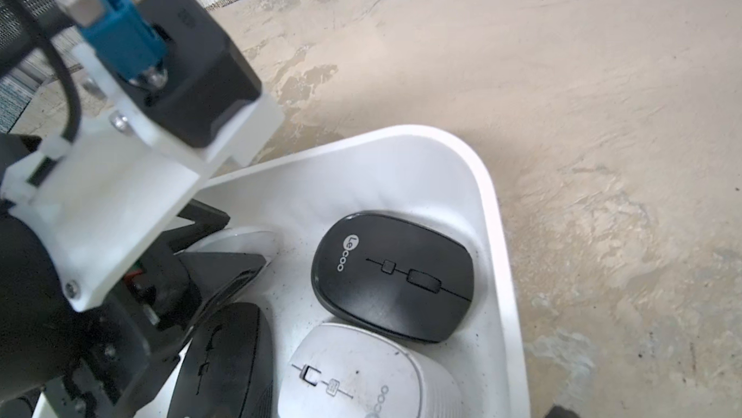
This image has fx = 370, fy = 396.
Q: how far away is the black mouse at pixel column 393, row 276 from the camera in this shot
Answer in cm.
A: approximately 19.4 centimeters
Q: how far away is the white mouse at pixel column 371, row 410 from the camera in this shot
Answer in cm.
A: approximately 16.3 centimeters
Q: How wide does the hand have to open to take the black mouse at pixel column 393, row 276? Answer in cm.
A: approximately 5.8 centimeters
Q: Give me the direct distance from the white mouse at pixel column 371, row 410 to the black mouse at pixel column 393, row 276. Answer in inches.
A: approximately 2.4 inches
